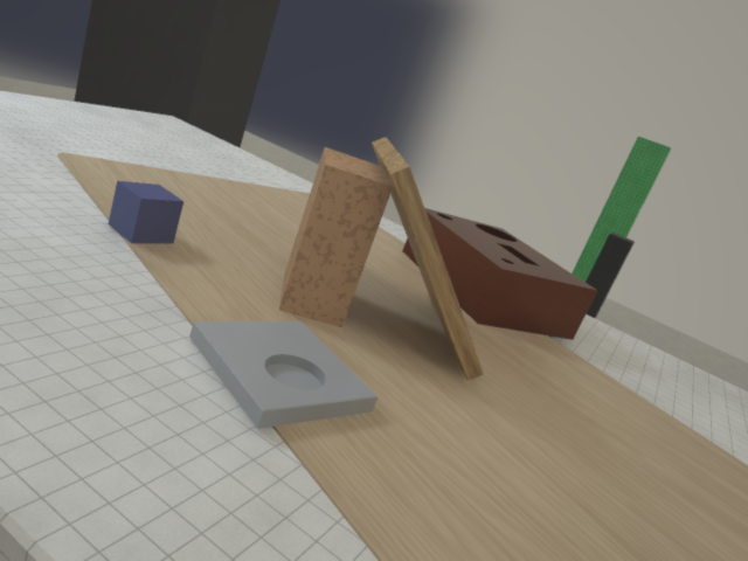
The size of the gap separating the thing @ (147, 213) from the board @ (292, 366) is 10.8 cm.
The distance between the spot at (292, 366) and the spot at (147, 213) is 14.6 cm.
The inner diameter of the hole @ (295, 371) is 2.8 cm.
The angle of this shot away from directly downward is 72°.
